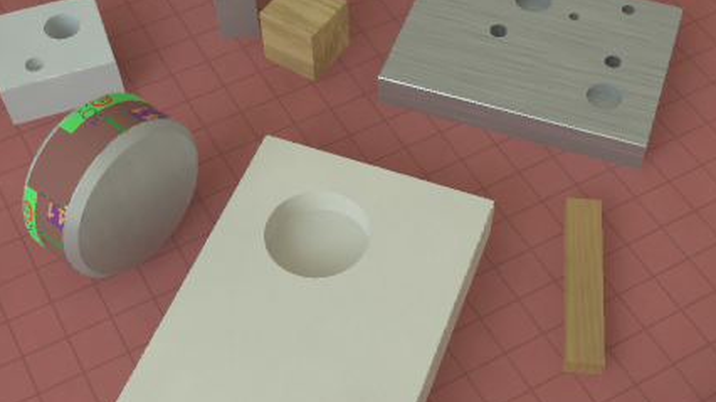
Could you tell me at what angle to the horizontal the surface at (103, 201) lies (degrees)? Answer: About 90 degrees.
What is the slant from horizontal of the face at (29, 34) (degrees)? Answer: About 0 degrees.
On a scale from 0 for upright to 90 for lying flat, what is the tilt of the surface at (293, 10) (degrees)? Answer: About 90 degrees.
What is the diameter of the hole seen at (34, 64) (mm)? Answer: About 10 mm.
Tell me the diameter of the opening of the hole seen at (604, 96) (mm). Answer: About 19 mm.
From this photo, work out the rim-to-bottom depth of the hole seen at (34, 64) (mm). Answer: About 6 mm.
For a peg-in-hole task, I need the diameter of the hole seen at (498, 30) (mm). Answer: About 10 mm.
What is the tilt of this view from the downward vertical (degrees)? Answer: About 37 degrees.
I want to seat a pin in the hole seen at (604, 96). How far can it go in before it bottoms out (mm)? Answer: About 6 mm.
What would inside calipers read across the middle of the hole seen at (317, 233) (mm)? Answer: About 51 mm.
